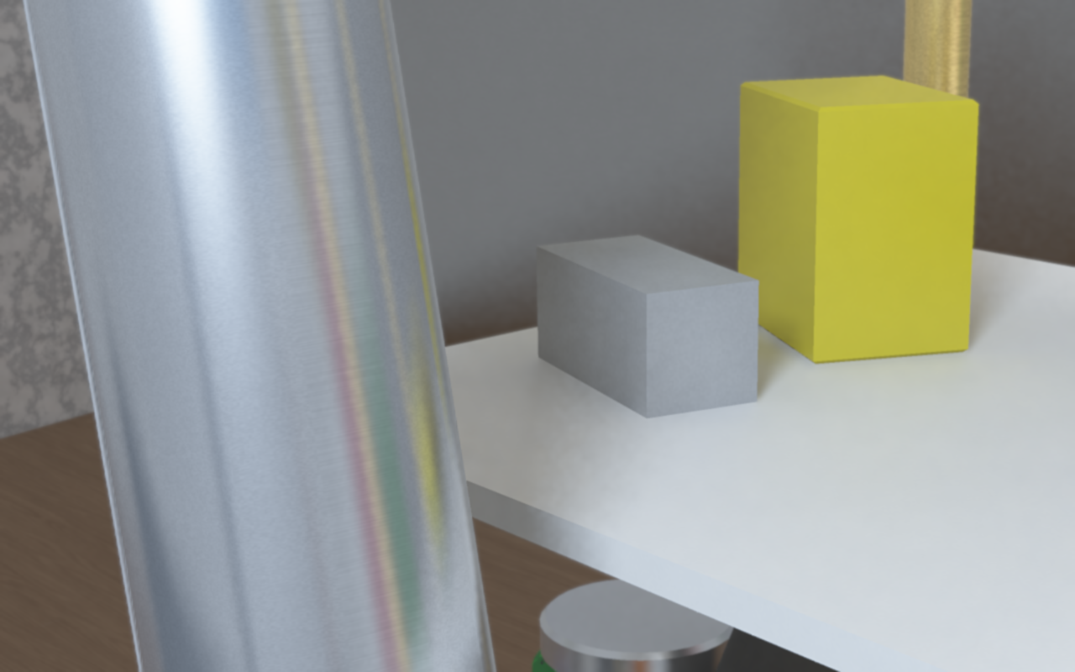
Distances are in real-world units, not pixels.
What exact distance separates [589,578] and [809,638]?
300.9 cm

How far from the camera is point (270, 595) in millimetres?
238

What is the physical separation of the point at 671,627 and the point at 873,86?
0.28 meters

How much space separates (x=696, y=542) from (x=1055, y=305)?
0.640 feet

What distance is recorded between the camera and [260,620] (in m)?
0.24

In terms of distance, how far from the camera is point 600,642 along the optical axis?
0.65m

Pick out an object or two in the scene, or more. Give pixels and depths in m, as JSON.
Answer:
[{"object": "block", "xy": [858, 215], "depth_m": 0.417}]

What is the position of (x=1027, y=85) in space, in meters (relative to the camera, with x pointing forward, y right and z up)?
(3.414, 0.898, 0.460)

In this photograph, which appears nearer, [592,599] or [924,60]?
[924,60]

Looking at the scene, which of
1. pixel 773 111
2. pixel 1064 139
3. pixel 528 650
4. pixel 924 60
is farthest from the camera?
pixel 1064 139

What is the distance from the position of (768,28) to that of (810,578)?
3529 mm

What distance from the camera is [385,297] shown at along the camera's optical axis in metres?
0.24

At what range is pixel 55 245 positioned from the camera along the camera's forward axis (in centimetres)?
416.1

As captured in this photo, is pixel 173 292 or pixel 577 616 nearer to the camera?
pixel 173 292

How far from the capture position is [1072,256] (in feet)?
11.24

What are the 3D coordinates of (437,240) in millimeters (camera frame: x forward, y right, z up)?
(4450, -238, 228)

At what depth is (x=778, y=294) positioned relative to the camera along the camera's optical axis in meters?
0.44

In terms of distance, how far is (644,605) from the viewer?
68.4 centimetres
